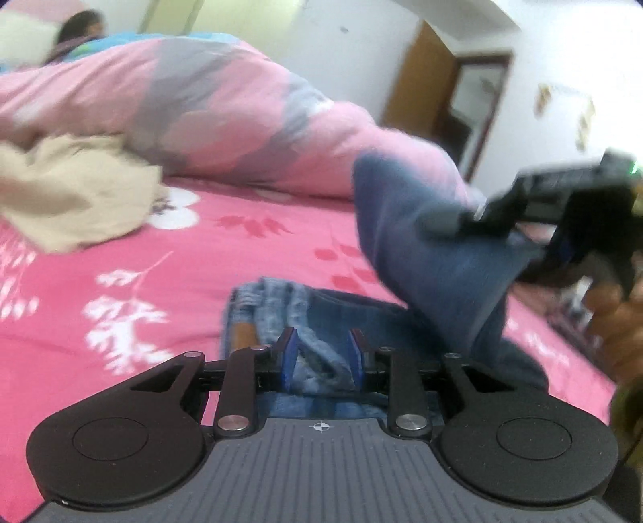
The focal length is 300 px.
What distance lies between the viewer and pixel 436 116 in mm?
2629

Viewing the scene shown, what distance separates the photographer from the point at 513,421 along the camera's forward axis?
5.4cm

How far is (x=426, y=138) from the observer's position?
269.8 centimetres

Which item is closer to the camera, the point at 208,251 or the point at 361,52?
the point at 208,251

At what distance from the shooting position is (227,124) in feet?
1.70

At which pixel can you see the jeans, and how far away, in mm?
(434,257), 184 mm

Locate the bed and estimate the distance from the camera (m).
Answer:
(121, 289), 0.233 m

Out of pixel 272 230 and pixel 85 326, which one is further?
pixel 272 230

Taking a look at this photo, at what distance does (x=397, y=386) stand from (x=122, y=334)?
8.11 inches

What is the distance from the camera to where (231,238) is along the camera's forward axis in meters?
0.43

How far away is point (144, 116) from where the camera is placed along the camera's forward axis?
42.1cm

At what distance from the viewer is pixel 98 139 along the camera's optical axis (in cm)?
36.1

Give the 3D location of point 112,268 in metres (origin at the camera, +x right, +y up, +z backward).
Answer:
(-0.215, -0.004, -0.256)

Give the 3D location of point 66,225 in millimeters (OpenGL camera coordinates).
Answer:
(-306, 47, -263)

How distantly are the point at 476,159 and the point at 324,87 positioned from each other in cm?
141.8

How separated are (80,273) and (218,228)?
247 millimetres

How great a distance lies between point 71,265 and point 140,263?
3.20 inches

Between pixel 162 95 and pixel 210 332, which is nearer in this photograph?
pixel 210 332

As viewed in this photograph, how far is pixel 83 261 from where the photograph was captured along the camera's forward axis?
9.53 inches
